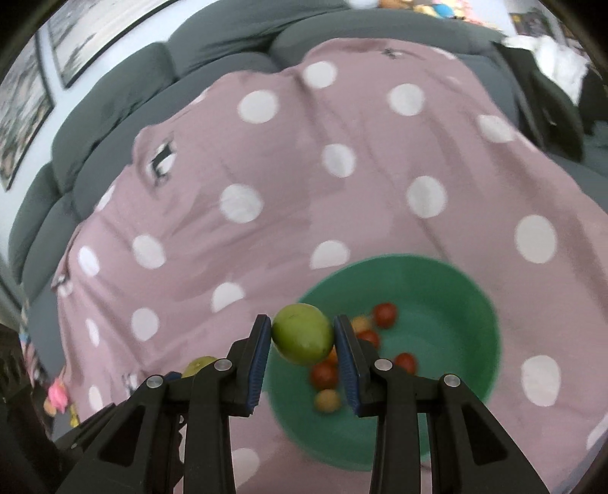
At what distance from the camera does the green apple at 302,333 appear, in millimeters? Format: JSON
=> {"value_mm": 108}
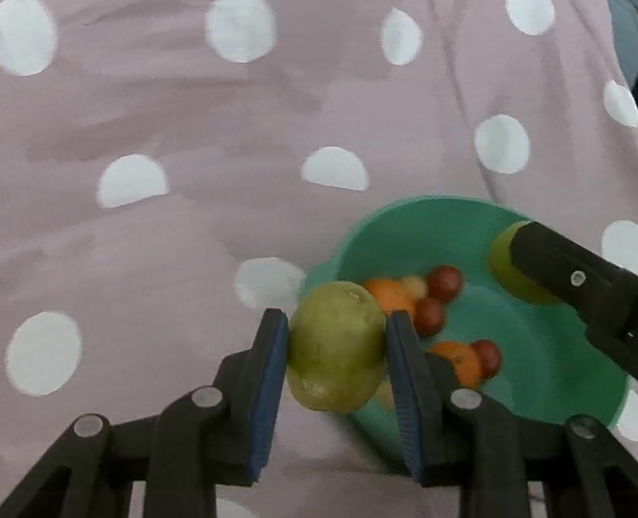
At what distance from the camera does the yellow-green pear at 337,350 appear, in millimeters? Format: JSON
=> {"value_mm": 116}
